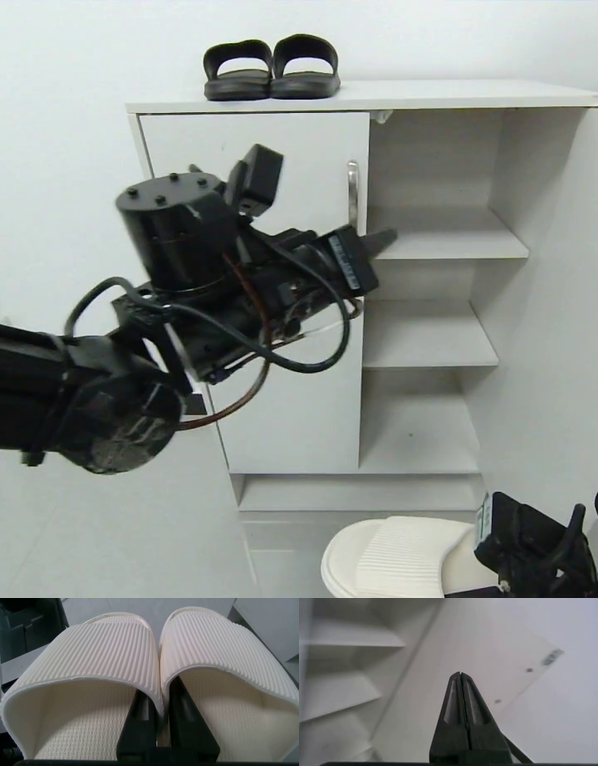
(1) distance camera pixel 108,608
Use centimeters.
Solution: 74.8 centimeters
